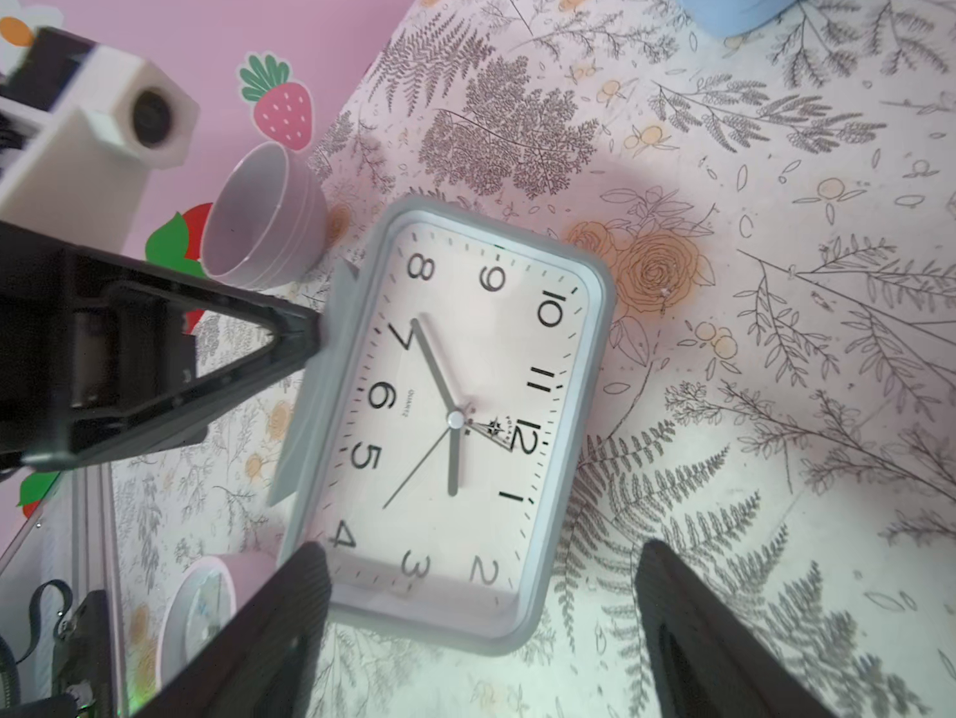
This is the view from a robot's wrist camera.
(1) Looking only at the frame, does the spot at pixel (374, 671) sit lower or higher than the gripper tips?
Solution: lower
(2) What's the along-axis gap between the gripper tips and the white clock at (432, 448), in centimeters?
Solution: 5.8
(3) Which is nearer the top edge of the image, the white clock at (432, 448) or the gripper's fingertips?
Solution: the white clock at (432, 448)
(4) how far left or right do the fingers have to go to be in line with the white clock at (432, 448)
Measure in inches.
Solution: left: 0.8
